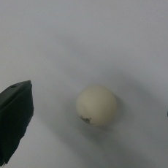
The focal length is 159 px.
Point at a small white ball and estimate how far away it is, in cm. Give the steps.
Location: (96, 104)
Edges: (82, 91), (111, 120)
Size in pixels = √((111 − 82)² + (120 − 91)²) = 41 px
True size ≈ 3.9 cm
Depth = focal length × true size / size in pixels = 159 × 3.9 / 41 = 15.1 cm
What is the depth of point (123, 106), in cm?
18.1
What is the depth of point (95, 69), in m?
0.198
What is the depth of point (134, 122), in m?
0.174
